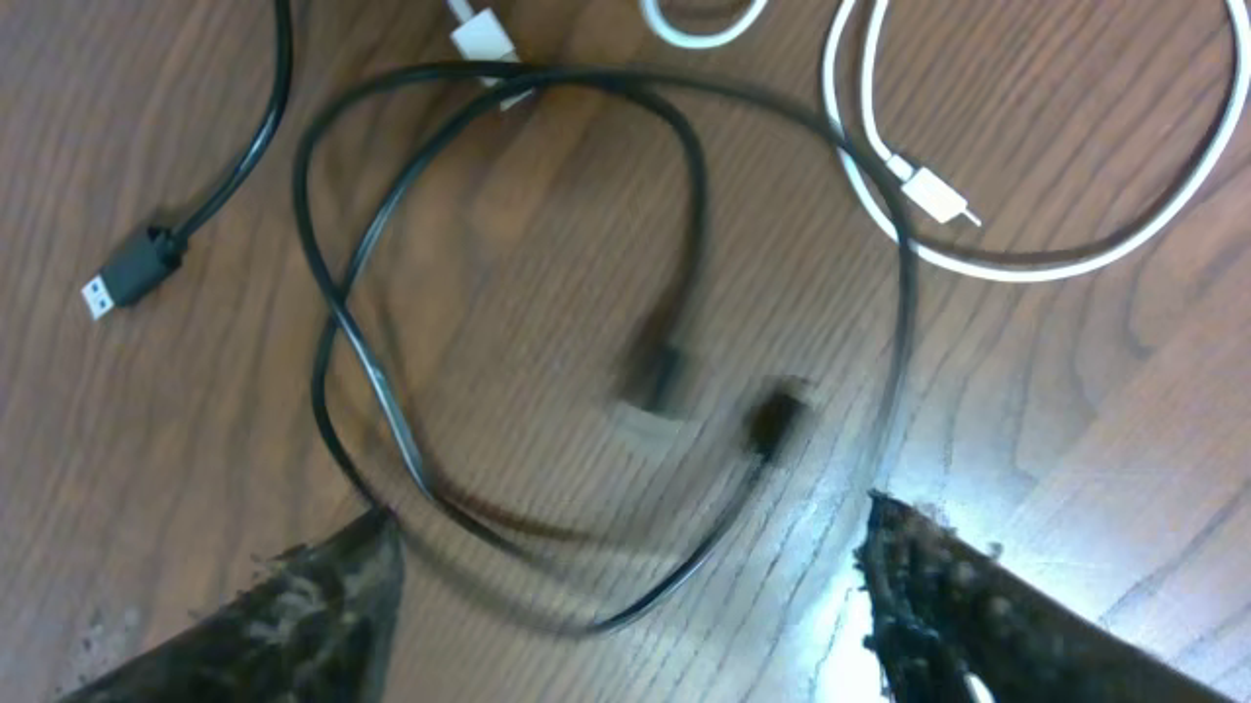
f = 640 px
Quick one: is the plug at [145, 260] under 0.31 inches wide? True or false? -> false
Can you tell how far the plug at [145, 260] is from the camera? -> around 8.3 inches
